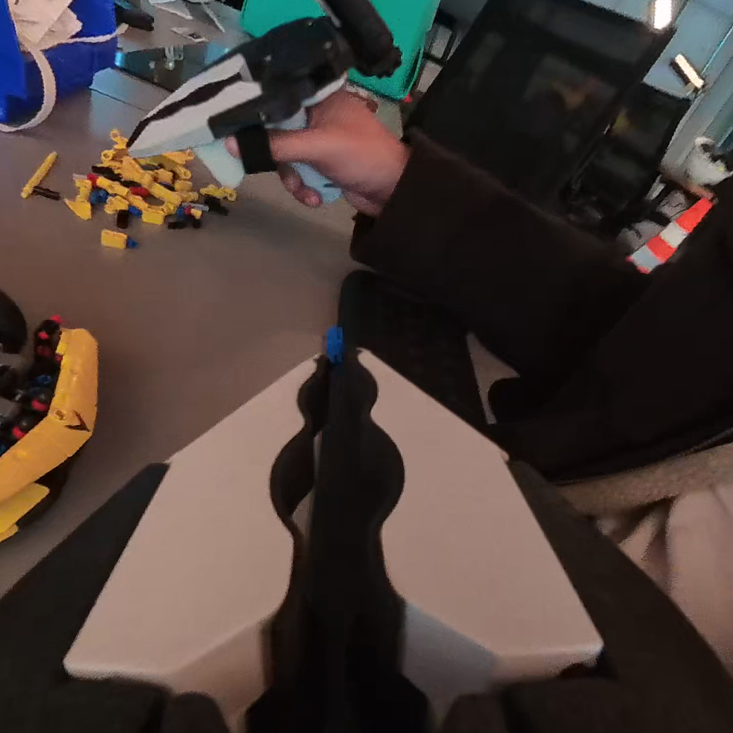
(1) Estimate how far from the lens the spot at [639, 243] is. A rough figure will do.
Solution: ~128 inches.
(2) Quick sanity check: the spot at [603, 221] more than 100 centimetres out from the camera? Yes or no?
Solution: Yes.
